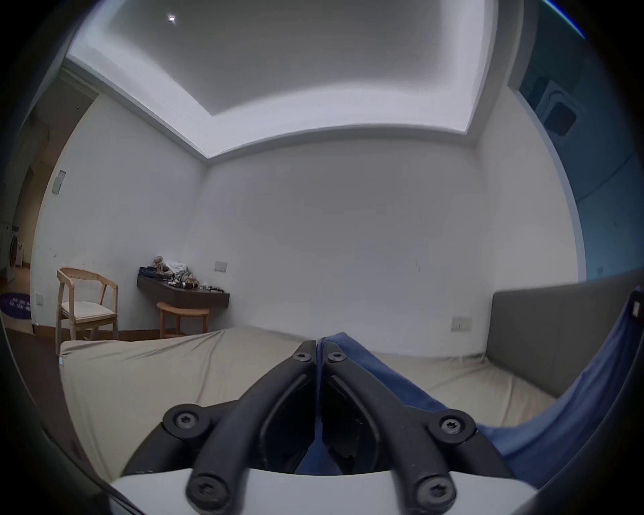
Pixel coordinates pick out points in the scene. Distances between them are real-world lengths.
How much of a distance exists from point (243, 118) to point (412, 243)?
2.217 metres

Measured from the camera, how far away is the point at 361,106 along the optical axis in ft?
4.726

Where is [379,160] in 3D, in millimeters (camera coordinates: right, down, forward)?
(515, -887, 1540)

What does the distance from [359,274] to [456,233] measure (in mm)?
850

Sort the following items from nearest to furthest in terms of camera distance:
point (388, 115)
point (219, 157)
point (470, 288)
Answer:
point (470, 288)
point (388, 115)
point (219, 157)

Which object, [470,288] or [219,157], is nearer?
[470,288]

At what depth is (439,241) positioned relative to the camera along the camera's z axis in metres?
1.285

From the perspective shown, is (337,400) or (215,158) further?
(215,158)

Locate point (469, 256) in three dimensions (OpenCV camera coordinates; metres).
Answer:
(1.132, -0.012, 1.194)

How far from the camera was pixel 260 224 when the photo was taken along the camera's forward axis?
5.751ft

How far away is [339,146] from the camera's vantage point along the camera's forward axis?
66.12 inches

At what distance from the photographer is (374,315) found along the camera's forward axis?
132.8 centimetres

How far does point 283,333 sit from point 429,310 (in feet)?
3.799

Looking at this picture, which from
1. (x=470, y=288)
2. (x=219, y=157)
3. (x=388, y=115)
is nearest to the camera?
(x=470, y=288)

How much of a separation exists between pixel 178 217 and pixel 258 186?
1.163m

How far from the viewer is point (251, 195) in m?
1.859

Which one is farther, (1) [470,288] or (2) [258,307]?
(2) [258,307]

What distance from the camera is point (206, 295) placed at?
142.7 cm

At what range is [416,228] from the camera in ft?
4.446

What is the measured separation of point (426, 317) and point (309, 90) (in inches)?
87.05

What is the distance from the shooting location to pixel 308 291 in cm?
149.9

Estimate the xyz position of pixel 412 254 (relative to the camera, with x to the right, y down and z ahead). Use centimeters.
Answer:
(67.5, -2.9, 133.1)

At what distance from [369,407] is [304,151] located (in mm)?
2095
